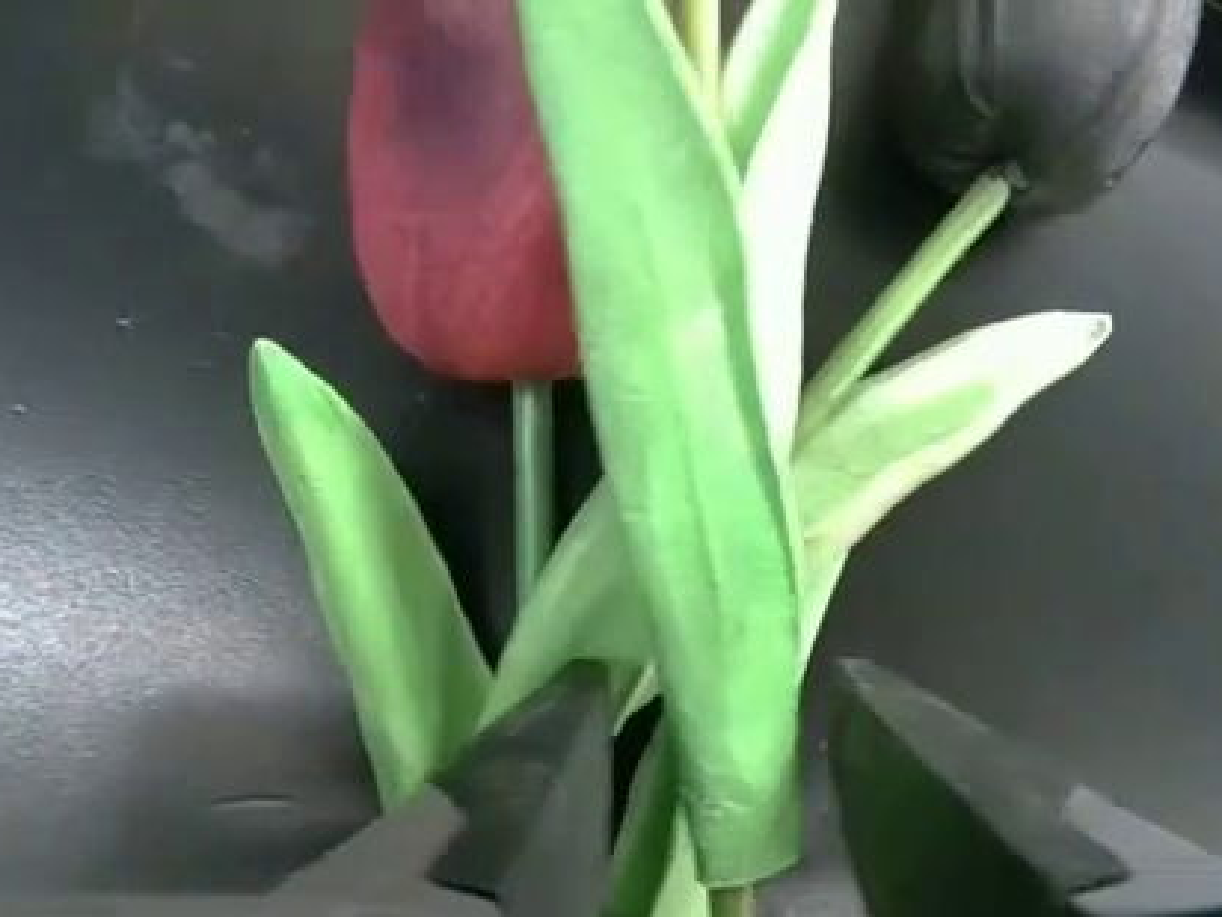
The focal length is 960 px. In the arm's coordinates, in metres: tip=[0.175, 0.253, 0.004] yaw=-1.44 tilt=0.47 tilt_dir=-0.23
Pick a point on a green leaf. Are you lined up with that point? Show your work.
Green leaf: pixel (683, 479)
Going straight down, the gripper lands at: (732, 709)
Error right in the image ≈ -0.010 m
Error up in the image ≈ 0.023 m
Image right, in the arm's axes = (cos(yaw), sin(yaw)) = (cos(-1.44), sin(-1.44)) = (0.130, -0.991)
Image up, in the arm's axes = (-sin(yaw), cos(yaw)) = (0.991, 0.130)
Move = error right · image right + error up · image up = -0.010 · (0.130, -0.991) + 0.023 · (0.991, 0.130) = (0.021, 0.013) m
Target = tip + move = (0.175, 0.253) + (0.021, 0.013) = (0.196, 0.266) m
Length of the move = √(0.021² + 0.013²) = 0.025 m
Lined up (within 0.02 m)? 0.025 ≥ 0.02, so no
